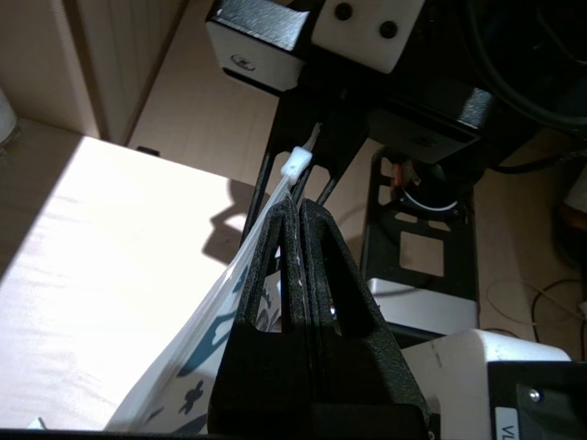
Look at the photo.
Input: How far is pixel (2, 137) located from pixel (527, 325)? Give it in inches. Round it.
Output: 55 inches
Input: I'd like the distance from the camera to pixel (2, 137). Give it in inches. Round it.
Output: 13 inches
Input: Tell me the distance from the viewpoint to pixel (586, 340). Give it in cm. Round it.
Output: 129 centimeters
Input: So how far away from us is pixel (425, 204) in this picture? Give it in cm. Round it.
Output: 54 centimeters
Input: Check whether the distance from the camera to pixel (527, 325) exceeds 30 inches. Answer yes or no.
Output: Yes
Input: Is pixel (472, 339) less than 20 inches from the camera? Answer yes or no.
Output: Yes
